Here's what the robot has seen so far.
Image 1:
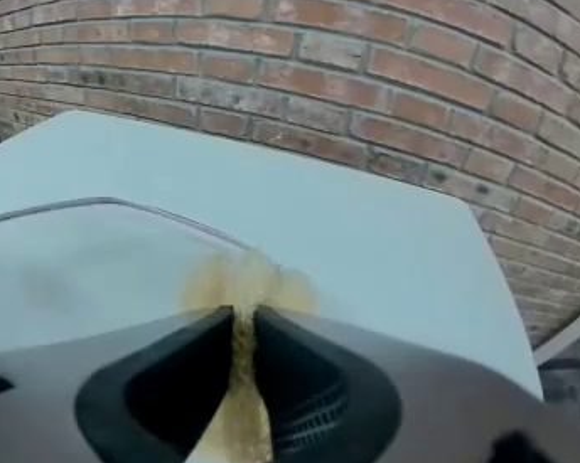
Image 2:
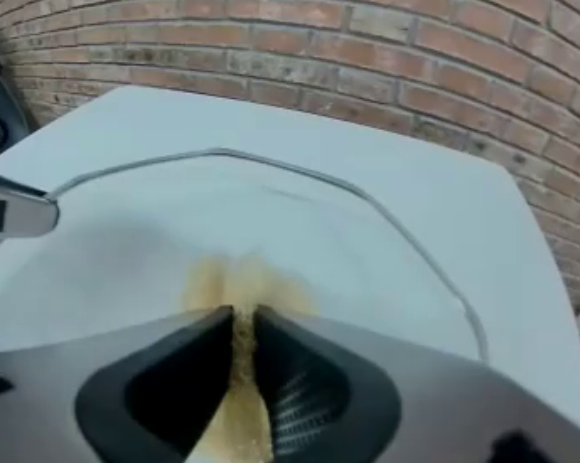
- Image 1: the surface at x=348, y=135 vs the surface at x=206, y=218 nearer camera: the surface at x=206, y=218
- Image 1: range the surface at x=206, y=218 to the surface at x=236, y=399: 19.7 cm
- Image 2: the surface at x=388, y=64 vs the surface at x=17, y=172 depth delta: 18.7 cm
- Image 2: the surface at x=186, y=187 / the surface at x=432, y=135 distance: 50.7 cm
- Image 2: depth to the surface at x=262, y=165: 31.3 cm
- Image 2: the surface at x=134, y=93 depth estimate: 42.1 cm
